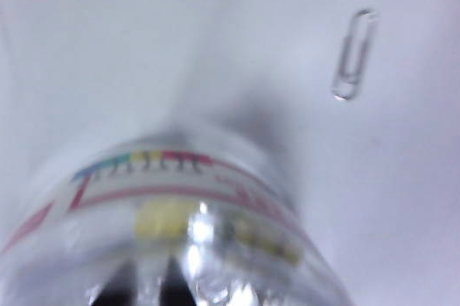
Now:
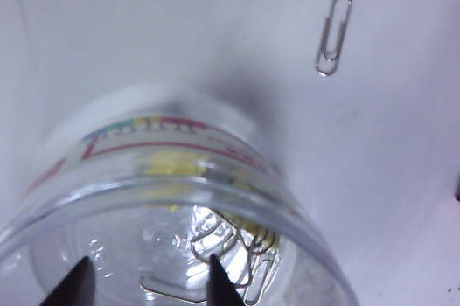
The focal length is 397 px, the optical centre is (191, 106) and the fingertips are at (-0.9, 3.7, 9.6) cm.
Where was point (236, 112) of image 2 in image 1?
[244, 140]
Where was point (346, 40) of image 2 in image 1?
[368, 61]
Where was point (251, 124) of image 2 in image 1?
[261, 154]
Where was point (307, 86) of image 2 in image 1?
[323, 112]
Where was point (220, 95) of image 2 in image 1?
[227, 123]
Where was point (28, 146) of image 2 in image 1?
[13, 183]
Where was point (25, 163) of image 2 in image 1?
[11, 202]
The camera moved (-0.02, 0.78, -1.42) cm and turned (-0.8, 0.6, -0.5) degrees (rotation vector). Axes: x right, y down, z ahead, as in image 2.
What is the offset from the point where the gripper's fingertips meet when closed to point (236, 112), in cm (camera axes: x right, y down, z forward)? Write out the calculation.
Same point in image 1: (244, 140)
Lens distortion: small
With the camera's turn undone = (244, 140) rotated by (0.8, -0.6, 0.5) degrees = (239, 135)
Parallax in y = 135 − 112 = 23 px
Pixels from centre = 135 − 106 = 29 px
Depth = (focal length × move down − pixels from centre × move ahead) / parallax = (397 × 0.78 − 29 × (-1.42)) / 23 = (309.66 − (-41.18)) / 23 = 350.84 / 23 = 15.3 cm
Right of the camera = (x − centre x) × depth / focal length = (236 − 191) × 15.3 / 397 = 1.7 cm
Down from the camera = (y − centre y) × depth / focal length = (112 − 106) × 15.3 / 397 = 0.2 cm
From the fingertips = (right, down, depth) − fingertips = (1.7, 0.2, 15.3) − (-0.9, 3.7, 9.6) = (2.6, -3.5, 5.7) cm
Between the fingers? no
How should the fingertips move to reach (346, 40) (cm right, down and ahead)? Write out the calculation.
Same point in image 1: (368, 61)
Lens distortion: small
With the camera's turn undone = (368, 61) rotated by (0.8, -0.6, 0.5) degrees = (364, 57)
Parallax in x = 364 − 346 = 18 px
Pixels from centre = 364 − 191 = 173 px
Depth = (focal length × move right − pixels from centre × move ahead) / parallax = (397 × (-0.02) − 173 × (-1.42)) / 18 = (-7.94 − (-245.66)) / 18 = 237.72 / 18 = 13.2 cm
Right of the camera = (x − centre x) × depth / focal length = (346 − 191) × 13.2 / 397 = 5.2 cm
Down from the camera = (y − centre y) × depth / focal length = (40 − 106) × 13.2 / 397 = -2.2 cm
From the fingertips = (right, down, depth) − fingertips = (5.2, -2.2, 13.2) − (-0.9, 3.7, 9.6) = (6.1, -5.9, 3.6) cm
Between the fingers? no
